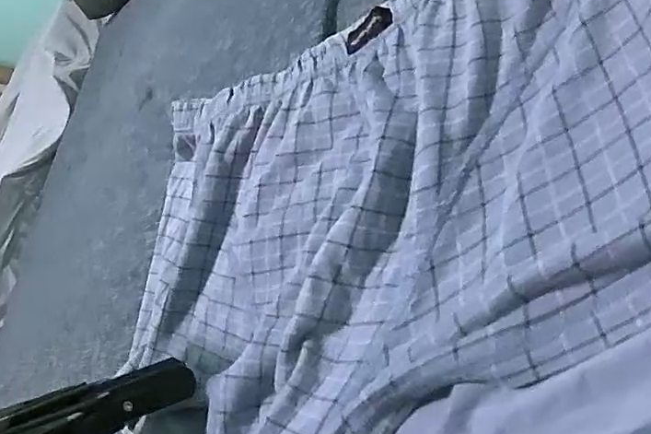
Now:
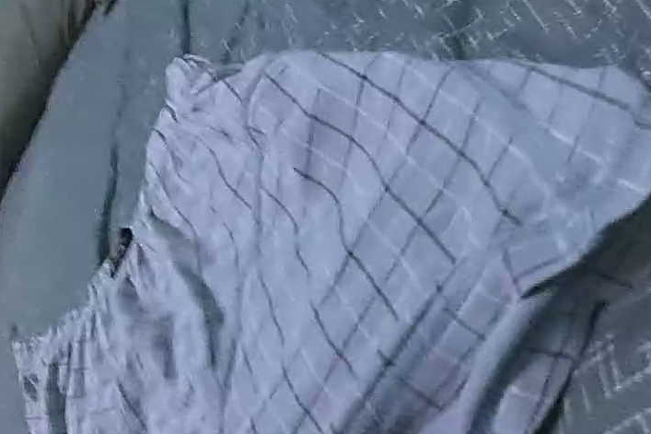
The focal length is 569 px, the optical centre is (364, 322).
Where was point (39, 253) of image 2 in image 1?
[203, 24]
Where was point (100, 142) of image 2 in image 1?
out of view
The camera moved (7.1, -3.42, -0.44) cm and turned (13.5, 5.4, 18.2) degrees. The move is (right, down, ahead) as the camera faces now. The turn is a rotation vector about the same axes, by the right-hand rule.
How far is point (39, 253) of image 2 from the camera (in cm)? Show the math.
Same point in image 1: (203, 24)
Lens distortion: too large to triangulate
Estimated depth ≈ 53.9 cm
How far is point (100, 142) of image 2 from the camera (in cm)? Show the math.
Same point in image 1: out of view, so can't triangulate
Estimated depth ≈ 42.0 cm
